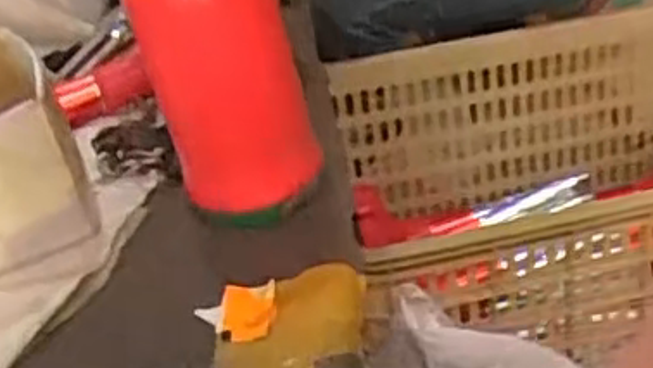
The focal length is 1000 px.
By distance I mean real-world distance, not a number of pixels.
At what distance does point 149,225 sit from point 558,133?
1.023 meters

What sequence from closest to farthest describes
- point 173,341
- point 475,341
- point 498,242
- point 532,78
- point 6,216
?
point 173,341
point 6,216
point 475,341
point 498,242
point 532,78

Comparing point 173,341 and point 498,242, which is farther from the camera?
point 498,242

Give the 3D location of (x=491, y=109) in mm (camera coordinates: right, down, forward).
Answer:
(242, -108, 1460)

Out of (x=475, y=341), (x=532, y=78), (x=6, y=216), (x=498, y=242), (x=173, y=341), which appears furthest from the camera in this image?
(x=532, y=78)

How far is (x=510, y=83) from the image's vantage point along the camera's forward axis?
143.2 centimetres

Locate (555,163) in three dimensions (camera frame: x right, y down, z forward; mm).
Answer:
(356, -32, 1536)

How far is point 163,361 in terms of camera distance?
49.5cm

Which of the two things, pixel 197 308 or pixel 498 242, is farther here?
pixel 498 242

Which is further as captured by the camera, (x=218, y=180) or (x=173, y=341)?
(x=218, y=180)

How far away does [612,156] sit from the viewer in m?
1.515

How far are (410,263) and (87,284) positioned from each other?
462 millimetres

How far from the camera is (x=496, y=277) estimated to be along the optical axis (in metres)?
1.008

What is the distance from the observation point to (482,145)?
1.500 metres

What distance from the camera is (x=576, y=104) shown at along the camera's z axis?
1476 millimetres

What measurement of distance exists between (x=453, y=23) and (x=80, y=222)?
3.668 ft

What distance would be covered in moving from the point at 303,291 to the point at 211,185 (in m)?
0.132

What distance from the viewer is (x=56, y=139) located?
580mm

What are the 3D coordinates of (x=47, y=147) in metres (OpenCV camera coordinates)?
(-0.154, -0.019, 0.576)

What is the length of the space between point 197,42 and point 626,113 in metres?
1.077

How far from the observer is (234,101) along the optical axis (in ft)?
1.964

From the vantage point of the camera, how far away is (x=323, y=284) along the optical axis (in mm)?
528

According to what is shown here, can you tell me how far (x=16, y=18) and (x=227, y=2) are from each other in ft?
0.941
